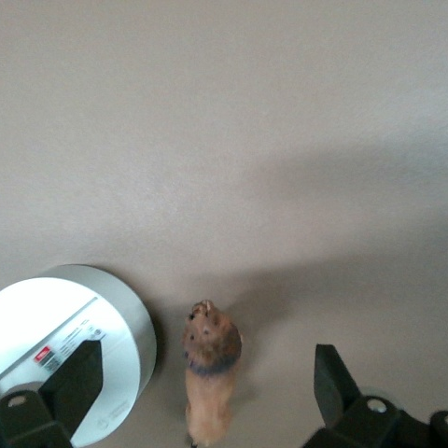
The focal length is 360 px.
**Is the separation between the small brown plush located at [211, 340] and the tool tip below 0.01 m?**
no

